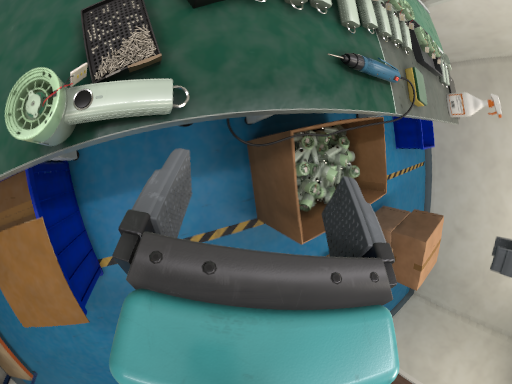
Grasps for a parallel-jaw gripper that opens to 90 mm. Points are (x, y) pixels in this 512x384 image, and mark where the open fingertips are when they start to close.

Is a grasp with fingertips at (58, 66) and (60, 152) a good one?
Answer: Yes

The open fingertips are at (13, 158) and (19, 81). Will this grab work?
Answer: No

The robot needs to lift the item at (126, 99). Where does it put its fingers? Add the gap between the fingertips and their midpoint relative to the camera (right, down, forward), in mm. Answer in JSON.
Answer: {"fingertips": [[63, 68], [67, 143]], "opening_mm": 78, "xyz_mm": [-175, -80, 115]}

